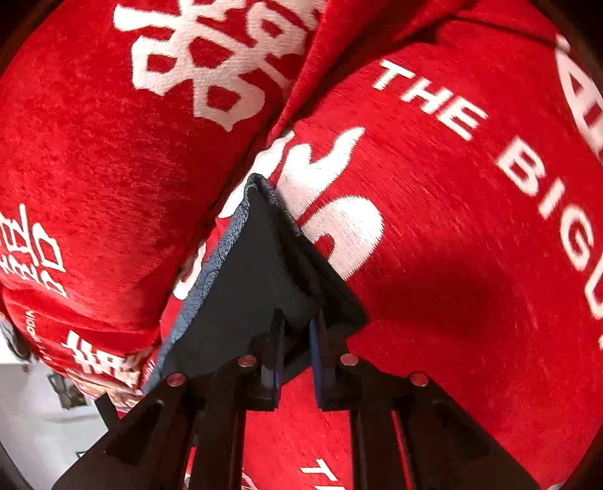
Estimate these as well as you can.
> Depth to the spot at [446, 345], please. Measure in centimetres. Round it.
About 10cm from the camera.
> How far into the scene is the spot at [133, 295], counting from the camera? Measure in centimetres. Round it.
Roughly 31cm.
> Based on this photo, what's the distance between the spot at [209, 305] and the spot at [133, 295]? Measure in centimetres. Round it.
I'd say 17cm.
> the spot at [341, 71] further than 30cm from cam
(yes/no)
No.
